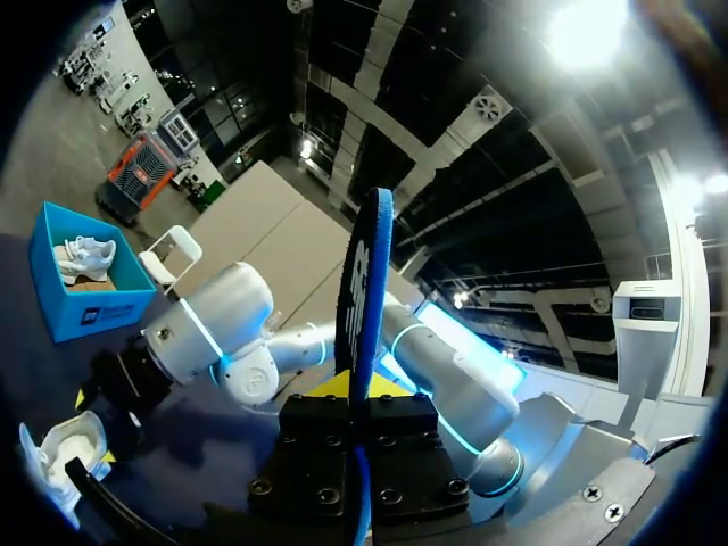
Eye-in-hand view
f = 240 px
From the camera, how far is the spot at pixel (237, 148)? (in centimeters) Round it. 636 cm
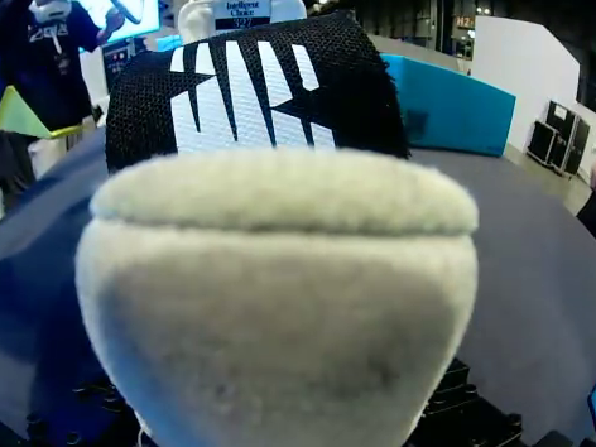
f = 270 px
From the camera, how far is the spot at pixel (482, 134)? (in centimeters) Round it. 39 cm
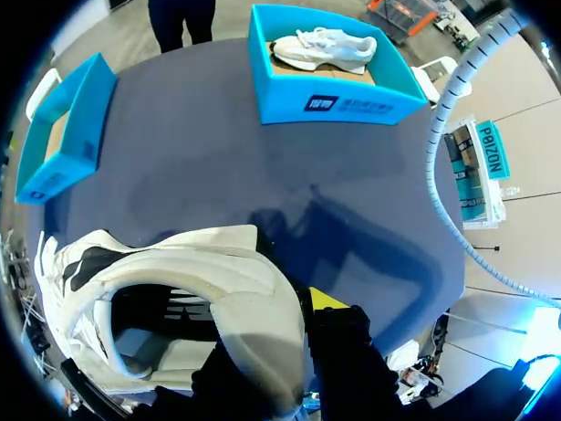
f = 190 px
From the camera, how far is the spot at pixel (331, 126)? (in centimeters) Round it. 39 cm
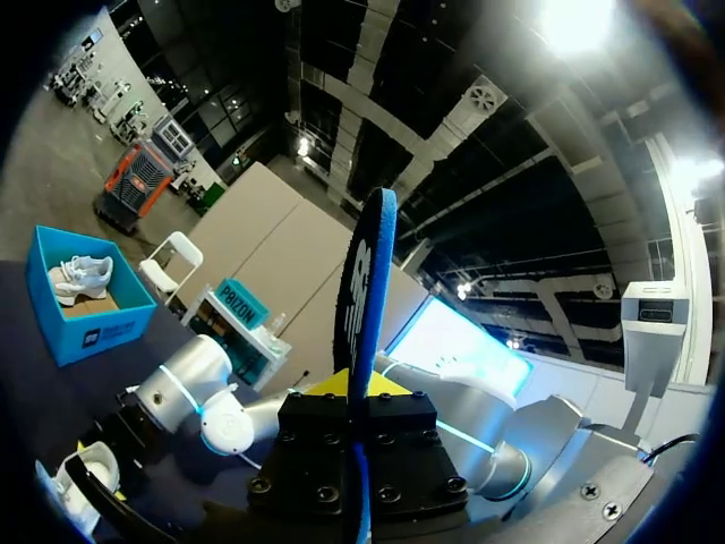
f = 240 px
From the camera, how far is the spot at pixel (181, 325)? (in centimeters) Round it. 77 cm
